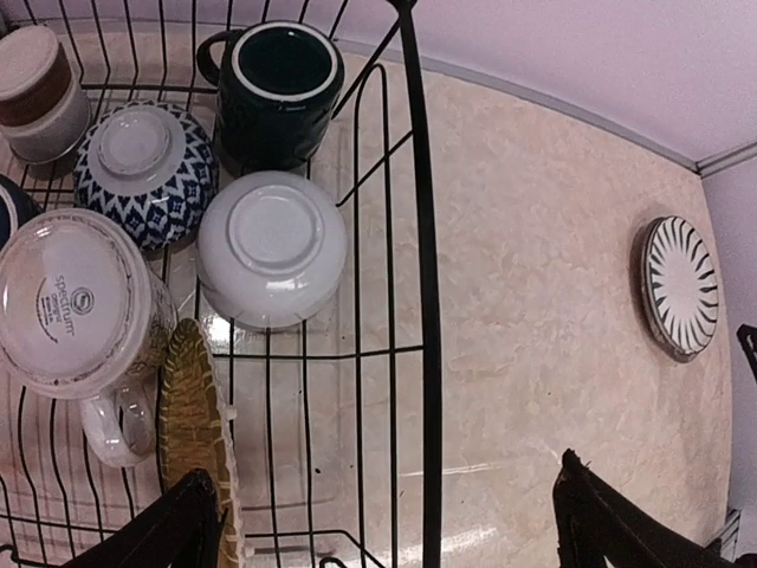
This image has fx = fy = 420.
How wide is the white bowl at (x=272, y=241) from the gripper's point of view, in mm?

97 mm

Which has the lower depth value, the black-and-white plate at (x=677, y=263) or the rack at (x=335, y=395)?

The rack

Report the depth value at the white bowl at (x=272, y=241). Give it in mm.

249 mm

